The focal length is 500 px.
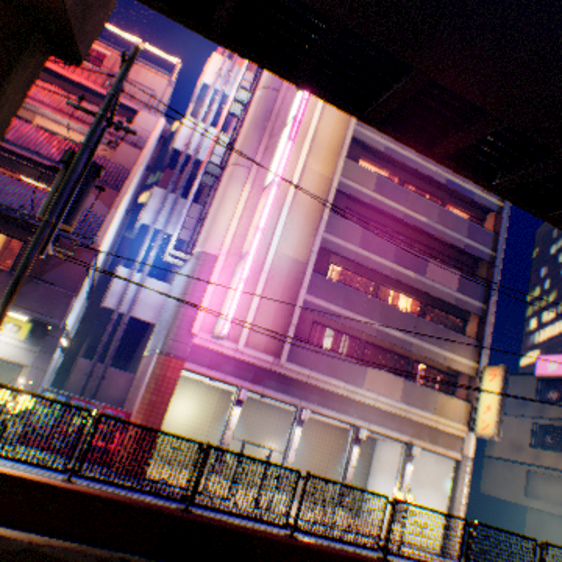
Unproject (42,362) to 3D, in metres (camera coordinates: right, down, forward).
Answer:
(-8.56, 2.92, 18.64)

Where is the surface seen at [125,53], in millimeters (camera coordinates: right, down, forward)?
(-3475, -5121, 11074)

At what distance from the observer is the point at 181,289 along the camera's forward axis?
21.4 metres

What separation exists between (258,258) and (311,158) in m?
5.89

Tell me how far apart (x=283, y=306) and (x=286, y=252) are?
2.51 metres

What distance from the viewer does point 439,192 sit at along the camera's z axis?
92.5ft

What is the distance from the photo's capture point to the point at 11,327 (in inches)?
727

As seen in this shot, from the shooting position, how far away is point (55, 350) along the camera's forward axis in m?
18.8

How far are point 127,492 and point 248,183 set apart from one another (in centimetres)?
1300

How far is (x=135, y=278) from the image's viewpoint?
2512cm

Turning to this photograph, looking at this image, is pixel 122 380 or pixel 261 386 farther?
pixel 122 380

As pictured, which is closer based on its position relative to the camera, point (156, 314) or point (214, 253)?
point (214, 253)

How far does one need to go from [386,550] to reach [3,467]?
795 cm

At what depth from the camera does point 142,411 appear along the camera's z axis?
19.7 metres

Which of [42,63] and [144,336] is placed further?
[144,336]

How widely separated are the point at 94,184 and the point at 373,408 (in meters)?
16.5

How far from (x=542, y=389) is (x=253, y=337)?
23.7m

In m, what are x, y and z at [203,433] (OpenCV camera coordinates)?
(-4.08, 8.09, 27.52)

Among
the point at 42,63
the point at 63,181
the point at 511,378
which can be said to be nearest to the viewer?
the point at 42,63

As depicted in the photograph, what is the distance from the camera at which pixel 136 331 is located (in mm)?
28622

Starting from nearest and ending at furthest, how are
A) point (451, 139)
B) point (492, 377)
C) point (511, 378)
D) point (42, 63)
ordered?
point (42, 63)
point (451, 139)
point (492, 377)
point (511, 378)

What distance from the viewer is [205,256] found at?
21.5m

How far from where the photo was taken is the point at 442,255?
2767 centimetres
